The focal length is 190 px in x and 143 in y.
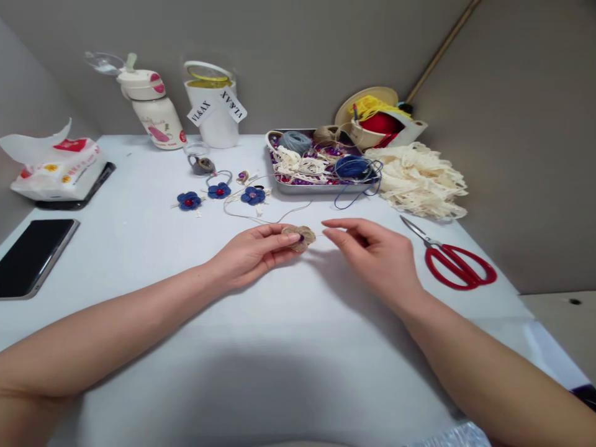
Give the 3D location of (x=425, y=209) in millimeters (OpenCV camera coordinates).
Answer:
(224, -33, 408)

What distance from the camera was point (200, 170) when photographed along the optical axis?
38.1cm

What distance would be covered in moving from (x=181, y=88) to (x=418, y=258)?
0.601m

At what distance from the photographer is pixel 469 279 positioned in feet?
1.128

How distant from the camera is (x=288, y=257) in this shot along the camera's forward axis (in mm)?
268

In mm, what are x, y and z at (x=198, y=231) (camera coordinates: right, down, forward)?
(-173, 17, 308)

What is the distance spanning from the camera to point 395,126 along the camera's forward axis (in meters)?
0.464

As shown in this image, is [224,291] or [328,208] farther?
[328,208]

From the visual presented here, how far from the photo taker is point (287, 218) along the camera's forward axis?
357mm

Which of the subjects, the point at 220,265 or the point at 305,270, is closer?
the point at 220,265

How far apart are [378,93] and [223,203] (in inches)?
18.93

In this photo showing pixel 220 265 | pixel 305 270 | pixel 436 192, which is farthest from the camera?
pixel 436 192

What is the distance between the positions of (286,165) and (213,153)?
205 millimetres

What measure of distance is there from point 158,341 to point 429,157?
22.62 inches

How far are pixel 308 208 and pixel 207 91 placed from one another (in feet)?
1.182

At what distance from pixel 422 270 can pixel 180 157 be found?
0.569 meters

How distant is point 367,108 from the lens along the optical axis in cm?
48.4

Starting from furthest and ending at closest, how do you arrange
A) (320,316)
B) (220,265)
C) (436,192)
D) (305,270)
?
(436,192) → (305,270) → (320,316) → (220,265)

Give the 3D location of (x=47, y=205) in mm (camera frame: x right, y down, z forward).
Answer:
(-455, -45, 266)

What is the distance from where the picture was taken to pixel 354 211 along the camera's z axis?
1.315 feet

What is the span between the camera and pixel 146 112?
33.8cm

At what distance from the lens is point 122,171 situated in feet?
1.168

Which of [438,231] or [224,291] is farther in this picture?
[438,231]
